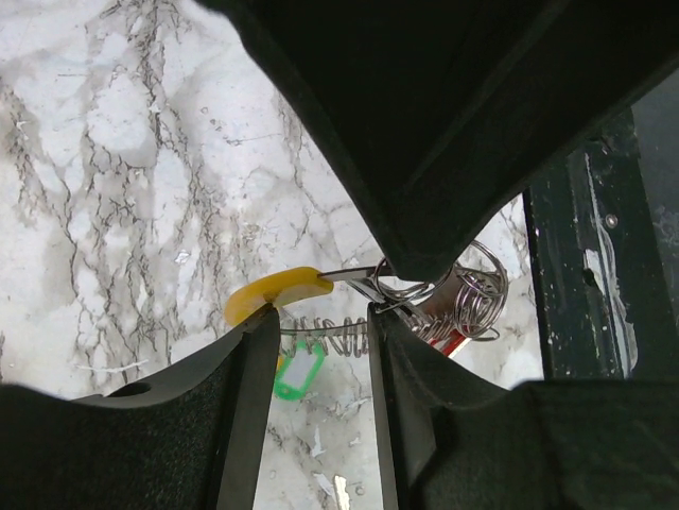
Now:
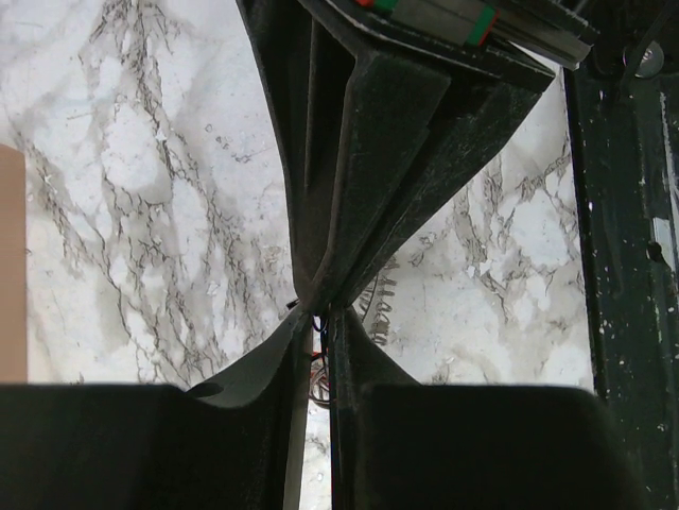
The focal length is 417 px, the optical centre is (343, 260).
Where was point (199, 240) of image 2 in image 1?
[177, 208]
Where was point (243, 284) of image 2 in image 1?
[216, 256]
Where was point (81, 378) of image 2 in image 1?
[2, 339]
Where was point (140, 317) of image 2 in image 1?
[94, 276]
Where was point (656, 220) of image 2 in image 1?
[588, 251]
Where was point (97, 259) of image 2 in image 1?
[56, 210]
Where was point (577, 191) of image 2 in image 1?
[526, 218]
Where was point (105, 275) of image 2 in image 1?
[62, 228]
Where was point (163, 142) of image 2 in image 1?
[156, 114]
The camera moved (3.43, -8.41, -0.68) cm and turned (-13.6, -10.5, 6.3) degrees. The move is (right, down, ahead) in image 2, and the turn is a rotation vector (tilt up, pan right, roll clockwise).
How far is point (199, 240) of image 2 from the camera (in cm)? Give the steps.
Same point in image 1: (177, 208)
Lens distortion: small
With the camera's turn undone = (177, 208) rotated by (13.6, 10.5, -6.3) degrees = (244, 123)
Disparity in y = 123 - 240 = -117 px
Pixels from centre = 123 - 260 = -137 px
Depth = (focal length × move down - pixels from centre × move ahead) / disparity = (417 × (-8.41) - (-137) × (-0.68)) / (-117) = (-3506.97 - 93.16) / (-117) = -3600.13 / (-117) = 30.8 cm
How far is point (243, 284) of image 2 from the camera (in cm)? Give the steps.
Same point in image 1: (216, 256)
Lens distortion: small
With the camera's turn undone = (216, 256) rotated by (13.6, 10.5, -6.3) degrees = (289, 167)
Disparity in y = 167 - 284 = -117 px
Pixels from centre = 167 - 260 = -93 px
Depth = (focal length × move down - pixels from centre × move ahead) / disparity = (417 × (-8.41) - (-93) × (-0.68)) / (-117) = (-3506.97 - 63.24) / (-117) = -3570.21 / (-117) = 30.5 cm
